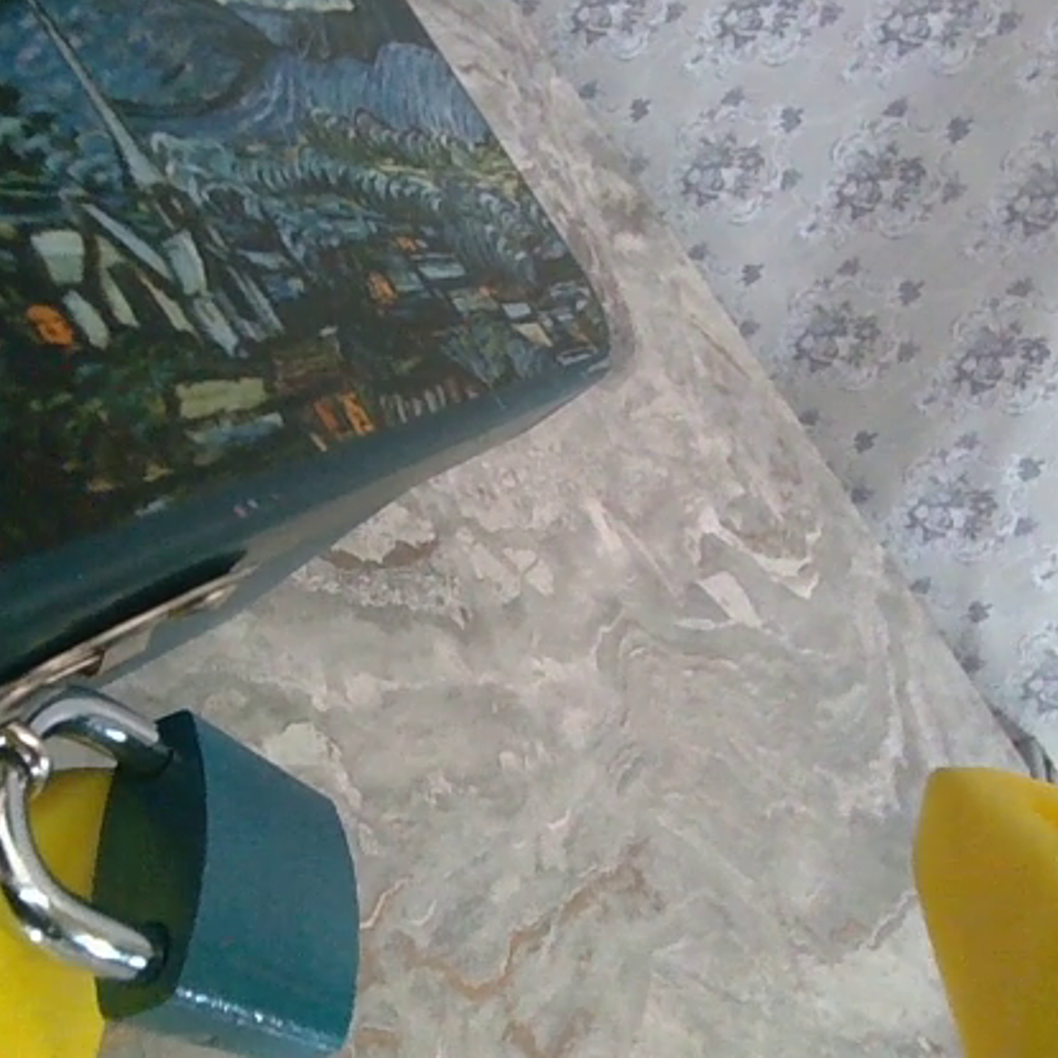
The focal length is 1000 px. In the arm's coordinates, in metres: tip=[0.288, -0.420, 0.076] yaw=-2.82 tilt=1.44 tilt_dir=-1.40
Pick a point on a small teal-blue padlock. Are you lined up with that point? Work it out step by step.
Small teal-blue padlock: at (233, 908)
Spot straight below the gripper: (165, 1007)
Gap right in the picture ≈ -0.019 m (as if seen from straight overhead; perspective puts the point's pixel right of the landing spot)
Gap up in the picture ≈ -0.010 m (as if seen from straight overhead; perspective puts the point's pixel above the landing spot)
Picture right, in the arm's axes = (cos(yaw), sin(yaw)) = (cos(-2.82), sin(-2.82)) = (-0.949, -0.316)
Picture up, in the arm's axes = (-sin(yaw), cos(yaw)) = (0.316, -0.949)
Move = gap right × picture right + gap up × picture up = -0.019 × (-0.949, -0.316) + (-0.010) × (0.316, -0.949) = (0.015, 0.015) m
Goal = tip + move = (0.288, -0.420) + (0.015, 0.015) = (0.303, -0.405) m
Distance to move = √(0.015² + 0.015²) = 0.021 m
Lined up (within 0.02 m)? 0.021 ≥ 0.02, so no
